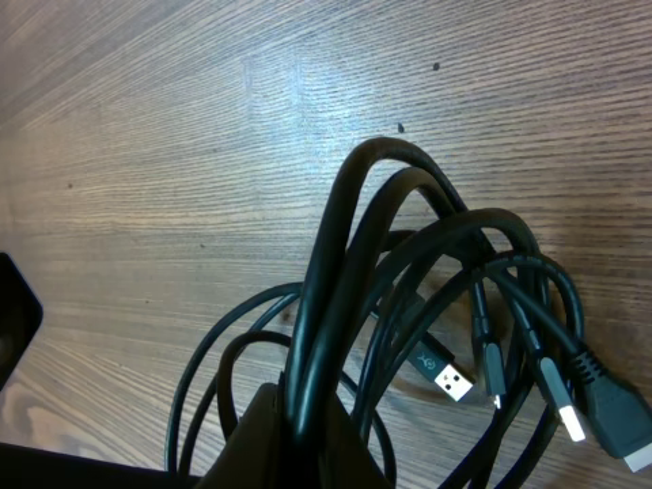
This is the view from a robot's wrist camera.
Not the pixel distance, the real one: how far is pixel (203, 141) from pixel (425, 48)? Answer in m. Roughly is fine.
The distance of pixel (203, 141) from pixel (425, 48) is about 0.15 m.
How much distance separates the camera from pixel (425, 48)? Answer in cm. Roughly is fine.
Pixel (425, 48) is at a depth of 19 cm.
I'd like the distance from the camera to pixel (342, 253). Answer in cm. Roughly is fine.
The range from the camera to pixel (342, 253) is 8 cm.
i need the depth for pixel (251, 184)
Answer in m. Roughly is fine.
The distance from the camera to pixel (251, 184) is 0.26 m.
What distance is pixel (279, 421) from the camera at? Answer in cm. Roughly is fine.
Pixel (279, 421) lies at roughly 8 cm from the camera.
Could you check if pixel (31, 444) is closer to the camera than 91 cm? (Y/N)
Y
